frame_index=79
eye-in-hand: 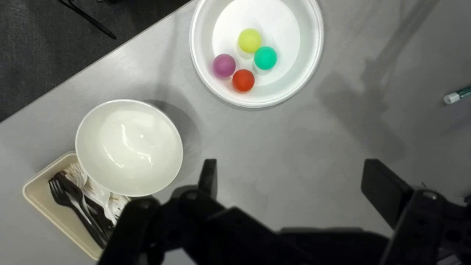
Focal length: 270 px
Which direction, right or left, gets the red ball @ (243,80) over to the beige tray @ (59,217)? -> left
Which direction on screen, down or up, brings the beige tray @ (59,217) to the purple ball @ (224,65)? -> up
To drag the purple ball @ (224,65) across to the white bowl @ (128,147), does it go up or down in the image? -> down
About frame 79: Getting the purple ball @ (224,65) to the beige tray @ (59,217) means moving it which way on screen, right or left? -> left
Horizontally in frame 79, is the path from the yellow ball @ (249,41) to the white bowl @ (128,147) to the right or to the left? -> left
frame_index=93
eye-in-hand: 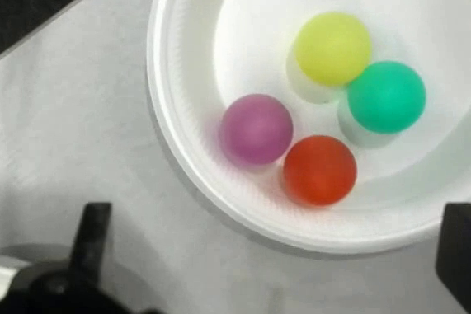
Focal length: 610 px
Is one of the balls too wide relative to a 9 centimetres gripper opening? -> no
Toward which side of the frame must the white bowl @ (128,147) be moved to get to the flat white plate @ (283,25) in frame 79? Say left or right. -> right
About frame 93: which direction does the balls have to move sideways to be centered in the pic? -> left
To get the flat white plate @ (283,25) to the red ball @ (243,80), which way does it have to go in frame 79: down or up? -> down
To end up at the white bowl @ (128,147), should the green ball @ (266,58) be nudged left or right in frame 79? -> left
